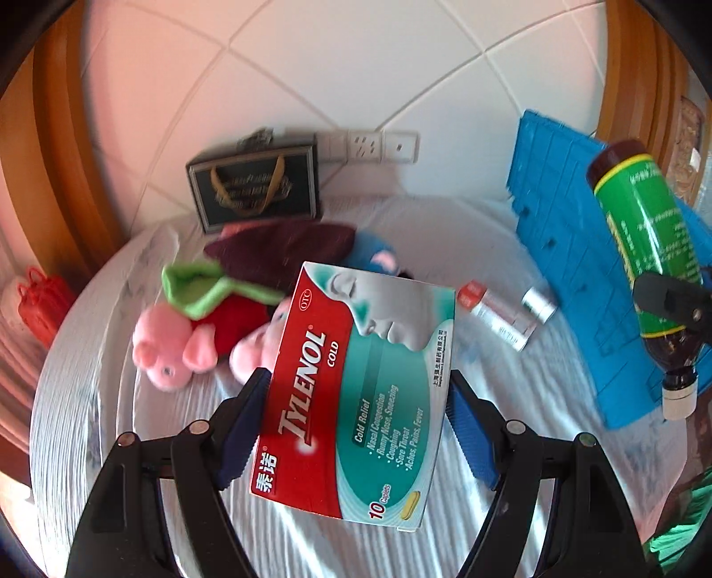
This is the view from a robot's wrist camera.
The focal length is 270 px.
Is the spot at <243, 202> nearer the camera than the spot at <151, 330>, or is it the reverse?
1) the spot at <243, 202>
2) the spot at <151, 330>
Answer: 2
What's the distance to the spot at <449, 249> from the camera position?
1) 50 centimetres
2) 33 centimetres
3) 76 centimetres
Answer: 1
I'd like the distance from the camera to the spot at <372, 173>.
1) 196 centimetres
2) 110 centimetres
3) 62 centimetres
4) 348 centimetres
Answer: 3
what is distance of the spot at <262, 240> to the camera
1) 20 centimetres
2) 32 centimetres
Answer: 2
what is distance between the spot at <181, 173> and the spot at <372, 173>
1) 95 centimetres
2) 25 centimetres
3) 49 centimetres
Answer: 3
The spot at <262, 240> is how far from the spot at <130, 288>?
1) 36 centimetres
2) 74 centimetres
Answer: 1
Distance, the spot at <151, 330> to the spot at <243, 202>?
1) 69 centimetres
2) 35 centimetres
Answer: 2
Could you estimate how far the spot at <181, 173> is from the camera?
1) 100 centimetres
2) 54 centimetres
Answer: 2
